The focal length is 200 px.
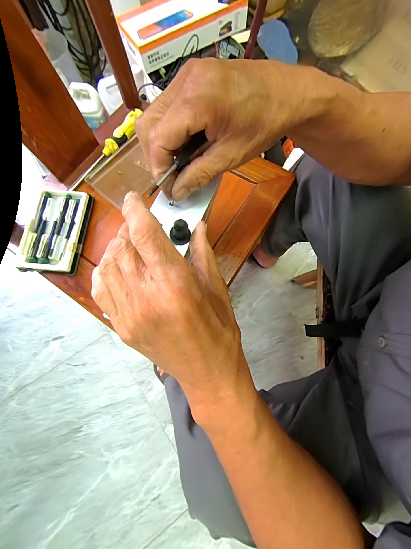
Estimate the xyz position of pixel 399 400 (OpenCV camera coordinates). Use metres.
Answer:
(0.204, 0.132, 0.208)

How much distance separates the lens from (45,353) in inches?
26.98

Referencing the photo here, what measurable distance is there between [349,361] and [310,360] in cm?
36.1

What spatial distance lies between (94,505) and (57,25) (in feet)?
5.410

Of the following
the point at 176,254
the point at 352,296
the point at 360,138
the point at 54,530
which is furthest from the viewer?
the point at 54,530

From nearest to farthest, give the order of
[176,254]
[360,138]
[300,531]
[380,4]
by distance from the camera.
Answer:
[176,254] → [300,531] → [360,138] → [380,4]

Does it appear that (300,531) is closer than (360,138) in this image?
Yes

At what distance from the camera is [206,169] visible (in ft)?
0.553

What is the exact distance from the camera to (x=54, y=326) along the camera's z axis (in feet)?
2.316

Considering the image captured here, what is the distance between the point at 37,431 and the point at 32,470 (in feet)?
0.339

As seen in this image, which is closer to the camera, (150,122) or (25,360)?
(150,122)

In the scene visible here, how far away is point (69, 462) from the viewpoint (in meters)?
0.618

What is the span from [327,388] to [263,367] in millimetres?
420

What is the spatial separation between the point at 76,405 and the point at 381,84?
1.666 m

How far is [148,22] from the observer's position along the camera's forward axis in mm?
496

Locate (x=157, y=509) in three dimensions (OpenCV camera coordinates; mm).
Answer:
(-142, 698, 592)

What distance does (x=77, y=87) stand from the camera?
667 mm

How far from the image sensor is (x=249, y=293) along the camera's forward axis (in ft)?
2.510

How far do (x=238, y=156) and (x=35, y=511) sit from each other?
3.426ft

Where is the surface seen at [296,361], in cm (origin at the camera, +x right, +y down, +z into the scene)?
(32.3, 31.1, 70.8)

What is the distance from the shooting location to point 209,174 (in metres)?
0.172

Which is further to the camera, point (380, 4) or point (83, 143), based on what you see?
point (380, 4)

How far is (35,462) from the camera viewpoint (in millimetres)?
612
